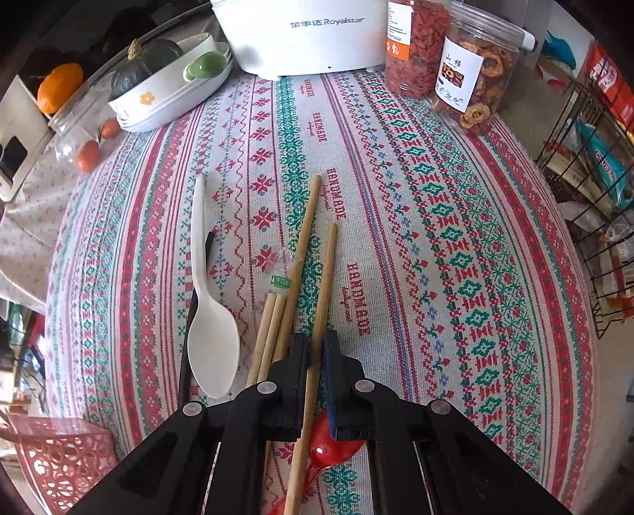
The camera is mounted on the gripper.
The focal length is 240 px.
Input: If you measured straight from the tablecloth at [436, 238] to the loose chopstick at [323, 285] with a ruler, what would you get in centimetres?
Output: 7.4 cm
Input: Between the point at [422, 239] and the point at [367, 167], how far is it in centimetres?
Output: 6.3 cm
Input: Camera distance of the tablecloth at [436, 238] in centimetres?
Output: 13.4 cm
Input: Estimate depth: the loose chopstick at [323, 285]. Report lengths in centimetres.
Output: 13.1 cm
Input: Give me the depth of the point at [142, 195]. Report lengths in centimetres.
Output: 17.4 cm
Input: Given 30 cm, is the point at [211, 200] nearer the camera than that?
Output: yes
